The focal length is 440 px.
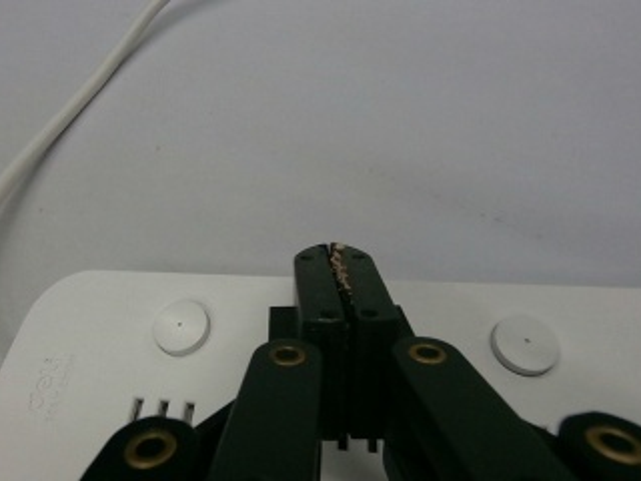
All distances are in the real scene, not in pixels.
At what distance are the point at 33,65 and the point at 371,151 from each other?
0.661 feet

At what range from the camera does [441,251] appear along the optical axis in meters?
0.157

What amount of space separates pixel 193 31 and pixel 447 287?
0.719 feet

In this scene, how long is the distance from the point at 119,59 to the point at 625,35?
25.7 cm

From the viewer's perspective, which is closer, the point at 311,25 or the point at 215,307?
the point at 215,307

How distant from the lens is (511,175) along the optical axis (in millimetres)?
175

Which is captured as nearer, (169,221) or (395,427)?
(395,427)

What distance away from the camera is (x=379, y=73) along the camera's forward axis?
21.4 centimetres

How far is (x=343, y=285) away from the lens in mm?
84

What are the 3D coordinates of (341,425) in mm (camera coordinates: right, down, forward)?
(4, 32, 75)

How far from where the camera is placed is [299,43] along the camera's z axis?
0.761 feet

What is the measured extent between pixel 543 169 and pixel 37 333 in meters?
0.184

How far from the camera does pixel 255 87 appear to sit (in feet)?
0.699

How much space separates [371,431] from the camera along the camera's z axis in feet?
0.247

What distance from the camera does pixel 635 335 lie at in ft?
0.356

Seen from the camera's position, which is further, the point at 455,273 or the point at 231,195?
the point at 231,195

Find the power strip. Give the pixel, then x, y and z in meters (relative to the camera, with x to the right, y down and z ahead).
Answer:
(567, 311), at (0.061, 0.018, 0.113)

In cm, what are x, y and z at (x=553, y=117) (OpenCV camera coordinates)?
(9.9, -5.3, 19.2)
